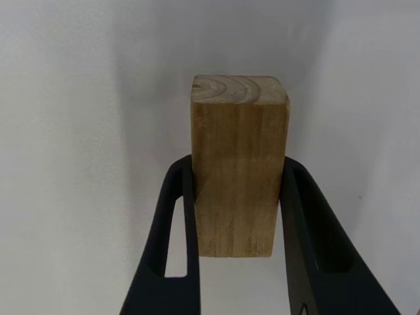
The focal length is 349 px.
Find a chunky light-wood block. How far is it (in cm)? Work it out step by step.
Location: (237, 118)
Opposite edges: (192, 166), (283, 166)
Span in the image = 283 - 192 = 91 px
Physical span ~ 2.8 cm
Distance from the camera = focal length * physical span / span in the image = 349 * 2.8 / 91 = 10.7 cm
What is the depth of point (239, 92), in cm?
10.7
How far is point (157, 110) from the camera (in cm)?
13.7
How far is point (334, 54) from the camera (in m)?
0.134
